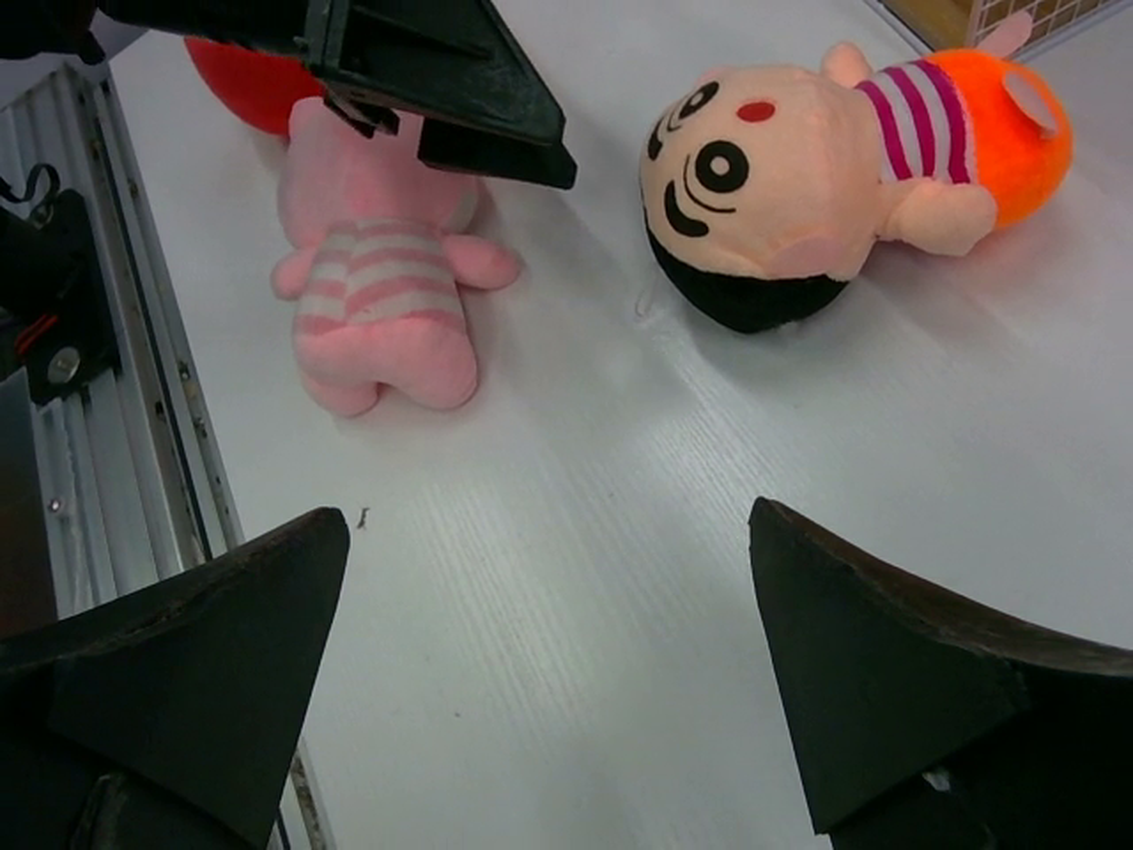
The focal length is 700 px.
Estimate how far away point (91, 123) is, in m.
0.621
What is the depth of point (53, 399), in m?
0.487
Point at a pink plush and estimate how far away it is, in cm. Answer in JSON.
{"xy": [376, 220], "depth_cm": 35.6}
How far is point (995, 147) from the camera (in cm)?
26.3
